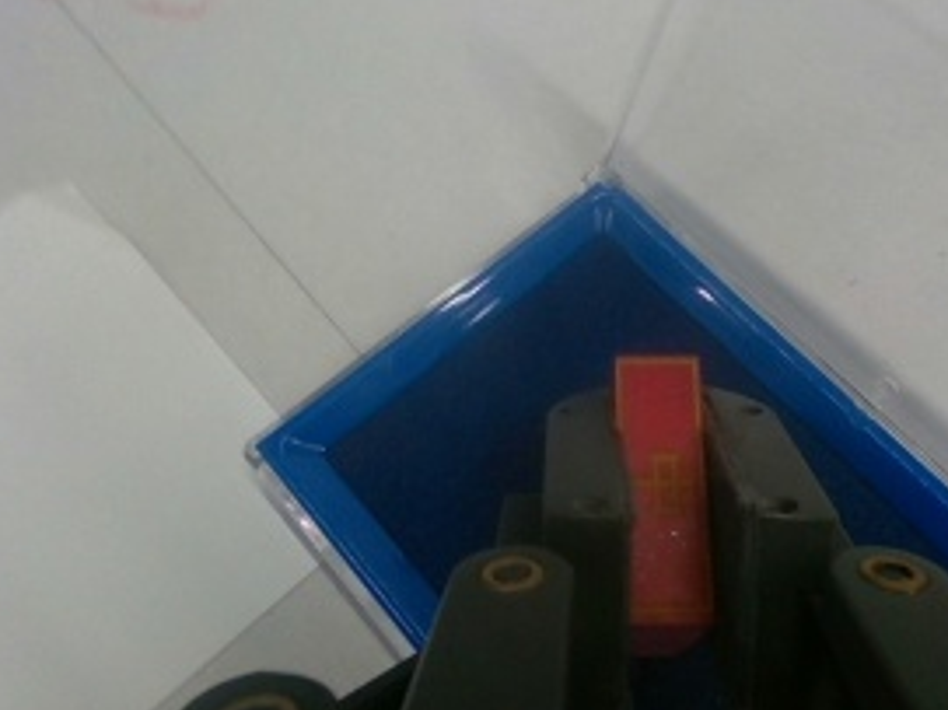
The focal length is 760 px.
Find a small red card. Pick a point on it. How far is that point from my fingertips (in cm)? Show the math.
Where the fingertips would meet: pixel (646, 456), depth ≈ 11.2 cm
Small red card: pixel (669, 501), depth ≈ 9.2 cm
Forward = object depth − fingertip depth = 9.2 − 11.2 = -2.0 cm
Right of the fingertips ≈ 0.1 cm
Down from the fingertips ≈ 0.4 cm
Straight-line distance = √(forward² + right² + down²) = √((-2.0)² + 0.1² + 0.4²) = 2.0 cm
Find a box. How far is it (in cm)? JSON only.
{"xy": [425, 452], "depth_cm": 13.0}
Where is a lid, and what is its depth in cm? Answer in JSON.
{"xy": [827, 152], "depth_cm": 17.1}
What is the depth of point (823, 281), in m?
0.160
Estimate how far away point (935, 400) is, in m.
0.151
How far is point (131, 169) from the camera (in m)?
0.169
